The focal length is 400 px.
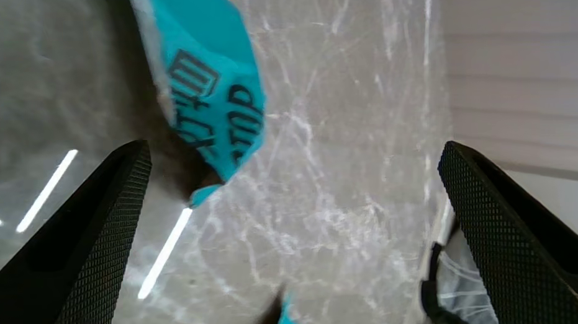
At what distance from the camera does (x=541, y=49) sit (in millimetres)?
517

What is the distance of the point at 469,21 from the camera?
516 millimetres

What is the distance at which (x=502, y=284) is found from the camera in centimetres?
9.6

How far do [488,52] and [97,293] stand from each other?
58.6cm

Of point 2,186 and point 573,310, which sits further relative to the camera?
point 2,186

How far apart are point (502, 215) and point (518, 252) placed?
0.41 inches

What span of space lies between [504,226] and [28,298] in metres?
0.10

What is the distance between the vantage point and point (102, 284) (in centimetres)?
8.4

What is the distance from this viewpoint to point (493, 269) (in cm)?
10.0

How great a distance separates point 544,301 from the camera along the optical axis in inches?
3.18

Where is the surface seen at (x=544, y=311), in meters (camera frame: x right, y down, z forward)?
(0.050, 0.030, 0.081)

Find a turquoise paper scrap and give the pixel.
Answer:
(213, 83)

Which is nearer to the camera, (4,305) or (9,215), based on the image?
(4,305)

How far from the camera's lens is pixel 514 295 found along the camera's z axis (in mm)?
91

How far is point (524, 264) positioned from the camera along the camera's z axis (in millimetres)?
88

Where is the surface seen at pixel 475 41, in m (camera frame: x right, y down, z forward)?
(0.242, -0.158, 0.539)

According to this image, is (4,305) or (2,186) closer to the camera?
(4,305)

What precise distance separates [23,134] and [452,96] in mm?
638
